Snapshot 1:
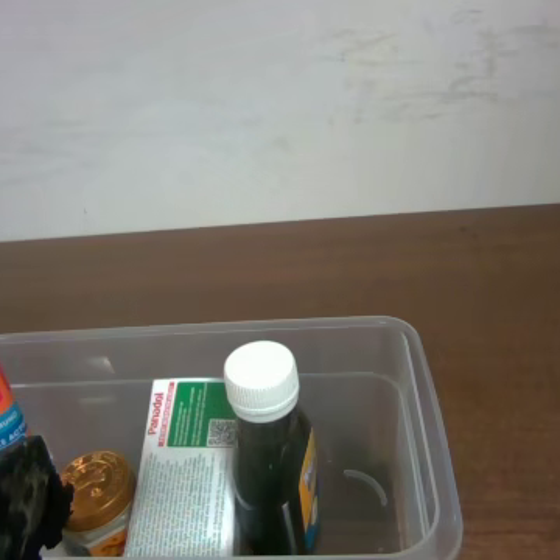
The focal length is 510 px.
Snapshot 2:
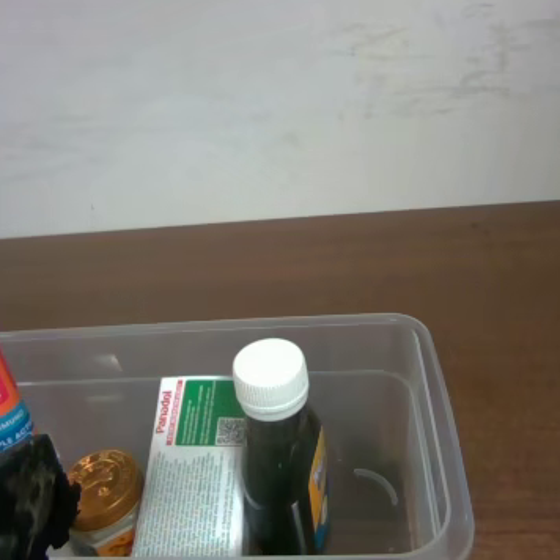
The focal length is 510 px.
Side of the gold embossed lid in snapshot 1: left.
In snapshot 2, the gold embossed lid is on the left.
